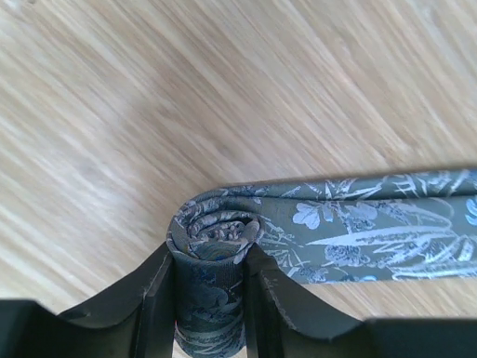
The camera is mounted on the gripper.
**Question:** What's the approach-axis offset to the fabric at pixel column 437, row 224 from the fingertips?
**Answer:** 2.2 cm

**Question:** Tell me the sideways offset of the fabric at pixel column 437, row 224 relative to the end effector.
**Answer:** right: 10.7 cm

